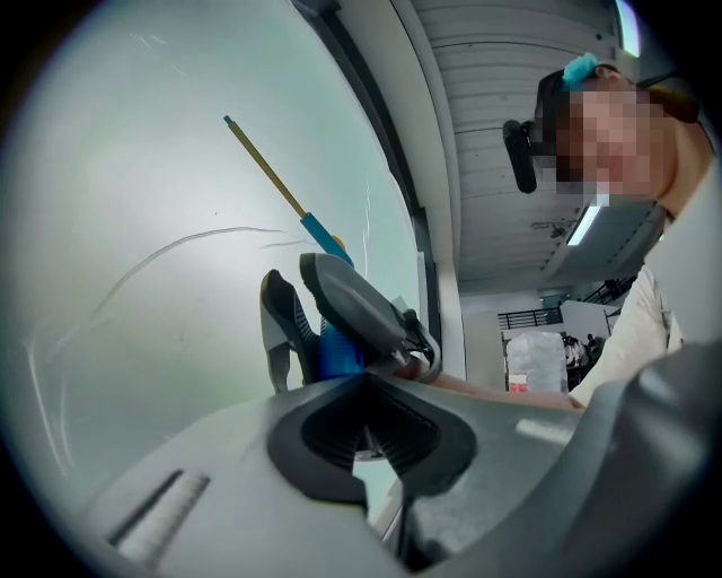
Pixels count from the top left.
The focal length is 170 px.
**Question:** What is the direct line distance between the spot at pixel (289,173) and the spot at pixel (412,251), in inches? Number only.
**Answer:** 37.1

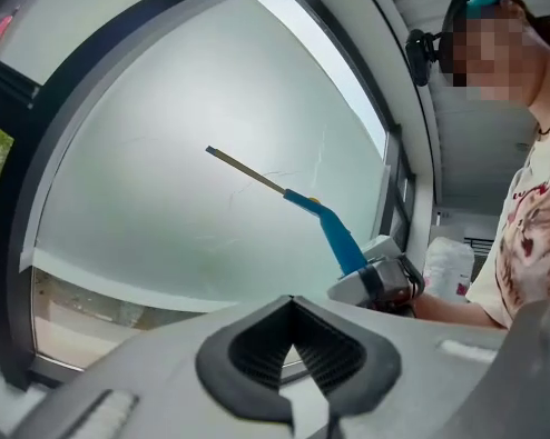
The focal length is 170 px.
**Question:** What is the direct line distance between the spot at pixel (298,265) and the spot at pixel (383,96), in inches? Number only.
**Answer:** 64.1

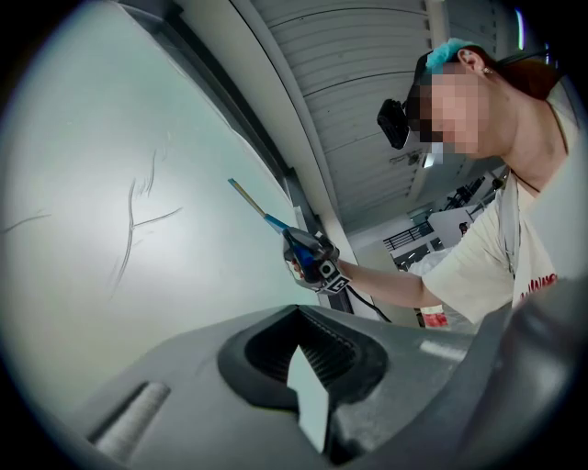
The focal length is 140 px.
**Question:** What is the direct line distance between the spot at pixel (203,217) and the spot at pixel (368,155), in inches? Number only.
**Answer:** 86.0

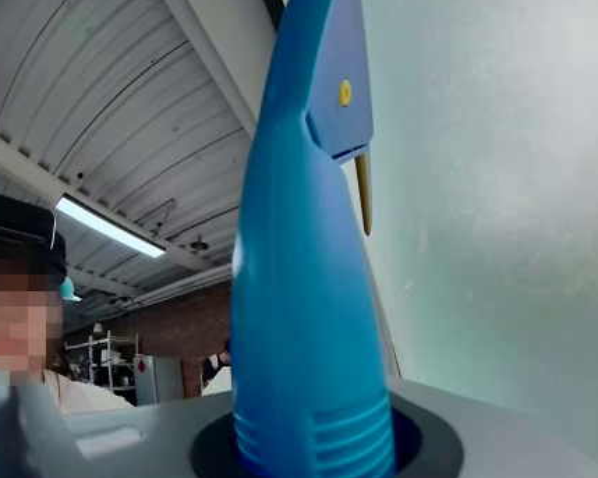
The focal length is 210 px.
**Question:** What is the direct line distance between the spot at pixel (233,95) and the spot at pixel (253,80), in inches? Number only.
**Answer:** 7.2

